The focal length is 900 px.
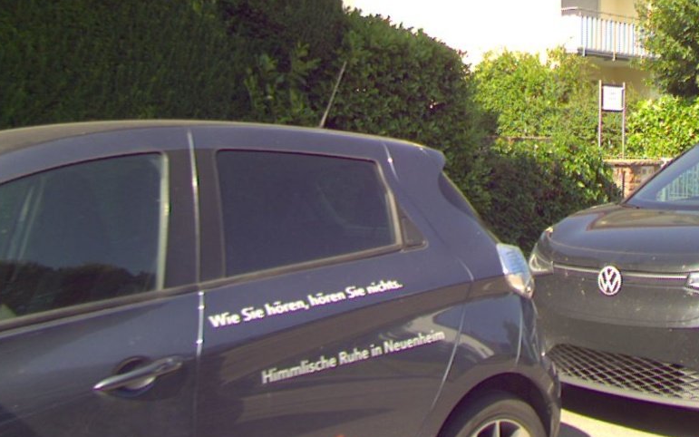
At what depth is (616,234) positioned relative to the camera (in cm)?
487

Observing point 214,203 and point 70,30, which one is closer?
point 214,203

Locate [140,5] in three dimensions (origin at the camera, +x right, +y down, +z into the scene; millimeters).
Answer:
(-1656, -1631, 7175)

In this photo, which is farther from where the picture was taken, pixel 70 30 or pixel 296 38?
pixel 296 38

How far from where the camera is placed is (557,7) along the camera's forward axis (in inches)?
843

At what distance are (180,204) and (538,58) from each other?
66.4 feet

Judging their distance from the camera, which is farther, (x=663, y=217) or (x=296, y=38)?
(x=296, y=38)

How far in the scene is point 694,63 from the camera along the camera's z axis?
1564cm

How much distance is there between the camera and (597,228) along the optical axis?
498cm

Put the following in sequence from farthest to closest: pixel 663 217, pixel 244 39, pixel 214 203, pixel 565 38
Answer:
pixel 565 38
pixel 244 39
pixel 663 217
pixel 214 203

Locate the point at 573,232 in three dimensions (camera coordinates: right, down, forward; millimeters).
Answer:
(1310, 79, 5203)

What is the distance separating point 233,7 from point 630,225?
417 centimetres

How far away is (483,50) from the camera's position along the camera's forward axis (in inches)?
918

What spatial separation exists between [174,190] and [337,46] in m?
5.99

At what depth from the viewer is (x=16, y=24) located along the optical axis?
668cm

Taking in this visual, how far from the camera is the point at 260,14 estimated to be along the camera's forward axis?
781 centimetres

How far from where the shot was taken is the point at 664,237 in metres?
4.59

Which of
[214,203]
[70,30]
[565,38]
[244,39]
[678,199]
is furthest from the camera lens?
[565,38]

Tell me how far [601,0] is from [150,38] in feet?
65.3

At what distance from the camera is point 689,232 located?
456 centimetres

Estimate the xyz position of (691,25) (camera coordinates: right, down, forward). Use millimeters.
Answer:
(6082, -3270, 15379)

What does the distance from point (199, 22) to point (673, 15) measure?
11197 mm

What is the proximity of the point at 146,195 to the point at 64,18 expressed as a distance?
4.83m
